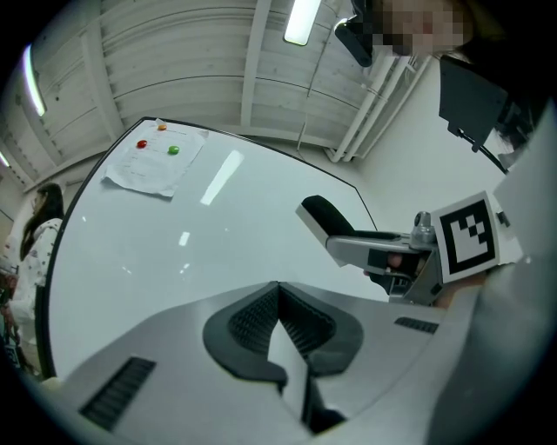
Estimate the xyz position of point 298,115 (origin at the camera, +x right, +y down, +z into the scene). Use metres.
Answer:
(0.256, -1.297, 1.347)

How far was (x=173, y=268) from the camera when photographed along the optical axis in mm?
185

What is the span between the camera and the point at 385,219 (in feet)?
4.526

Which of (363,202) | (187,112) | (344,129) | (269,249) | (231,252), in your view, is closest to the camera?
(231,252)

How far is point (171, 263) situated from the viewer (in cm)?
18.6

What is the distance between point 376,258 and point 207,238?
0.275 metres

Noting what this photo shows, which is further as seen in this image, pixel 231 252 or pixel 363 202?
pixel 363 202

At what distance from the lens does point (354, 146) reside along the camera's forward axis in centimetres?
141.2

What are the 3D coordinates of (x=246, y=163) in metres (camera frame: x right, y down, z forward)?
(-0.100, -0.187, 0.406)

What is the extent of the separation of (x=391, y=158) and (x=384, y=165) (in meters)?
0.127

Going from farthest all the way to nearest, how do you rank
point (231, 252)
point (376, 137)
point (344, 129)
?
point (344, 129) → point (376, 137) → point (231, 252)

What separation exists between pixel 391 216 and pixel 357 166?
2.957 ft

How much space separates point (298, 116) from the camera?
136.0cm

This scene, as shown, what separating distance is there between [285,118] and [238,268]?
5.806 feet

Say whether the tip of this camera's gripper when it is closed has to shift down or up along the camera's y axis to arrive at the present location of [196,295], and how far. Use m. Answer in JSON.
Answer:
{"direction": "down", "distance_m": 0.074}

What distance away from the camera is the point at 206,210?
10.50 inches

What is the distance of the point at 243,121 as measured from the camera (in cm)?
116.5

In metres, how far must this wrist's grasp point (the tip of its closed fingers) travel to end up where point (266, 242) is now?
0.198

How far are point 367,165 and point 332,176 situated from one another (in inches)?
53.30

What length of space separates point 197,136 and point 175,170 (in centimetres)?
19.0

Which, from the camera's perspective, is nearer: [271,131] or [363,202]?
[363,202]

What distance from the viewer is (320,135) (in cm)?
162.5

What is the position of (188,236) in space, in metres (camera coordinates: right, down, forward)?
(-0.170, 0.031, 0.223)

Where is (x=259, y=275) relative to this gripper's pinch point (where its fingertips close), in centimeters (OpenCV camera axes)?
(-4.4, 6.1, 14.6)

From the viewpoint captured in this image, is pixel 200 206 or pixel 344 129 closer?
pixel 200 206

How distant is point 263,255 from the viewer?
284mm

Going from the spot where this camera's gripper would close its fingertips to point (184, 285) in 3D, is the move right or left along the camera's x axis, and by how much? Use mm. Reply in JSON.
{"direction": "left", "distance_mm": 164}
